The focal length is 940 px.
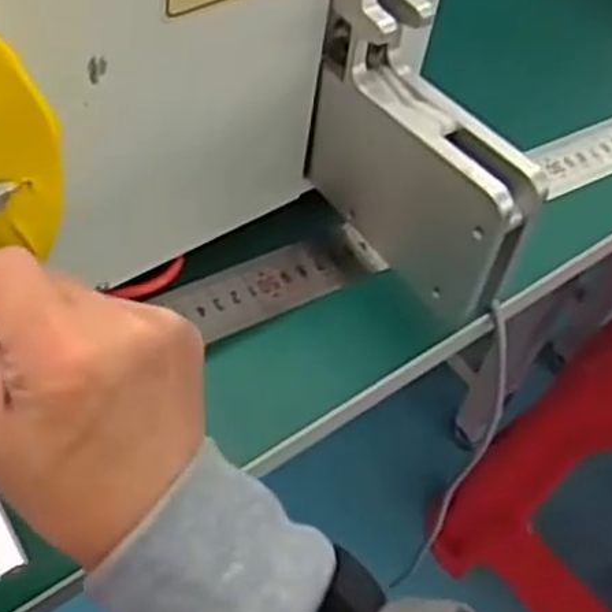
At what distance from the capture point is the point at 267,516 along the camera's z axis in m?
0.308

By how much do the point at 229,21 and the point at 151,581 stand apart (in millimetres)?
226

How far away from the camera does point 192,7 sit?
14.28 inches

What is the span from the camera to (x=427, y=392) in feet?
4.289

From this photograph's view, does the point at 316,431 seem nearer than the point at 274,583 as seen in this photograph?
No

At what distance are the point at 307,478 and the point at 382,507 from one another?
0.117 meters

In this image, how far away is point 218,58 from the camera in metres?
0.400

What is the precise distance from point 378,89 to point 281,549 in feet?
0.728

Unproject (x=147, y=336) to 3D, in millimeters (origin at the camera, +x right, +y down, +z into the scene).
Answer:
(-47, 9, 276)

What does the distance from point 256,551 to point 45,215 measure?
0.131 metres

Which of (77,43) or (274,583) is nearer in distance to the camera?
(274,583)

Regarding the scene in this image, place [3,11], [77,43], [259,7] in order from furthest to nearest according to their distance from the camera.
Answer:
[259,7] → [77,43] → [3,11]

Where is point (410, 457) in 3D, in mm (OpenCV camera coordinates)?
(145, 212, 1342)

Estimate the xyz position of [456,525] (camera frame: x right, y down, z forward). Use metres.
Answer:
(0.190, 0.276, 1.220)

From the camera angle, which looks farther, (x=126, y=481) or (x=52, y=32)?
(x=52, y=32)

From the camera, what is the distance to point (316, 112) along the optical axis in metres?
0.469

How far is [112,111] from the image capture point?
0.376 metres

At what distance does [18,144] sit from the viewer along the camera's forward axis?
289 millimetres

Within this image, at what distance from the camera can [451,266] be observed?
0.432m

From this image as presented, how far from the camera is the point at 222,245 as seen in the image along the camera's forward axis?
512 mm

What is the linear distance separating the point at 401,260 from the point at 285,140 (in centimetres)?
8.7

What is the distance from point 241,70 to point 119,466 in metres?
0.211

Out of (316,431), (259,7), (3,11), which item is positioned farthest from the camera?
(316,431)
